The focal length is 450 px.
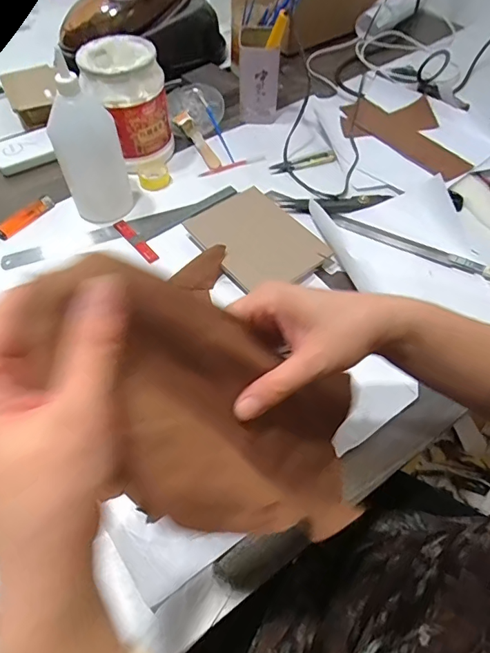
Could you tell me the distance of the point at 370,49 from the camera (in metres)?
1.185

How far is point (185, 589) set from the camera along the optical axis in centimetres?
35.9

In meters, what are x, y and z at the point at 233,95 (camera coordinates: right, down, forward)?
(-0.019, -0.392, 0.762)

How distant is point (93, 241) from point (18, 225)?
110 mm

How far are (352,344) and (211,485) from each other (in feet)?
0.445

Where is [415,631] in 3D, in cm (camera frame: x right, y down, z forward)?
(9.6, 17.2, 25.3)

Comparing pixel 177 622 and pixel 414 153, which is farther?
pixel 414 153

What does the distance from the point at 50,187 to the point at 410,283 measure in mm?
530

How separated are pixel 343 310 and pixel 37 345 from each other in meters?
0.189

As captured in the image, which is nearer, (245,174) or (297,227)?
(297,227)

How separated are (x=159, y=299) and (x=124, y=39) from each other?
575mm

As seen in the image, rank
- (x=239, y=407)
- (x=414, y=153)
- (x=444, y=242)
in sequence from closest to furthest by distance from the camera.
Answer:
(x=239, y=407) → (x=444, y=242) → (x=414, y=153)

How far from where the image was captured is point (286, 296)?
29.4 centimetres

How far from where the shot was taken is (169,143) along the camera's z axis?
27.79 inches

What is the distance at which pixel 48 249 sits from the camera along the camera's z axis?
0.602 metres

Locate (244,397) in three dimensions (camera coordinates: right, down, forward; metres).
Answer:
(0.000, 0.045, 0.286)

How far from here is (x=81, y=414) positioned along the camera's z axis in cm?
18.2

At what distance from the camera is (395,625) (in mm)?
289

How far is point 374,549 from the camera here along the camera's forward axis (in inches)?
19.27

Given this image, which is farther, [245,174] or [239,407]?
[245,174]

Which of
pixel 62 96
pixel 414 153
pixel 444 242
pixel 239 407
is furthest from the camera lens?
pixel 414 153

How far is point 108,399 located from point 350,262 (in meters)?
0.488

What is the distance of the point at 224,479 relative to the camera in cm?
22.6
